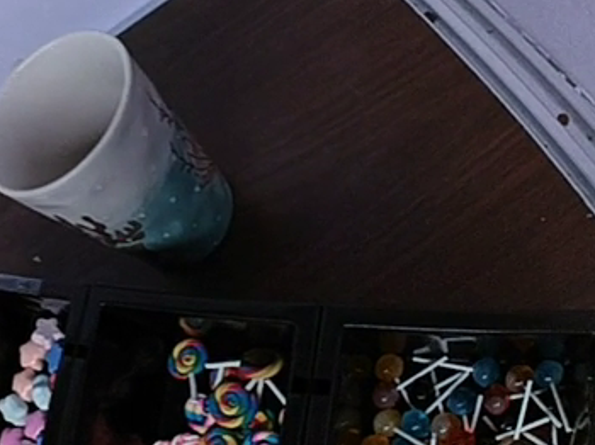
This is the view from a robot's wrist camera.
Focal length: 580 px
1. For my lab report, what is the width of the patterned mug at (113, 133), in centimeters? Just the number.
7.9
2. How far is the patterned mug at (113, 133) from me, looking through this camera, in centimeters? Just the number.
23.9
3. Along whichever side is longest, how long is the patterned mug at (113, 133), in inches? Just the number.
5.2
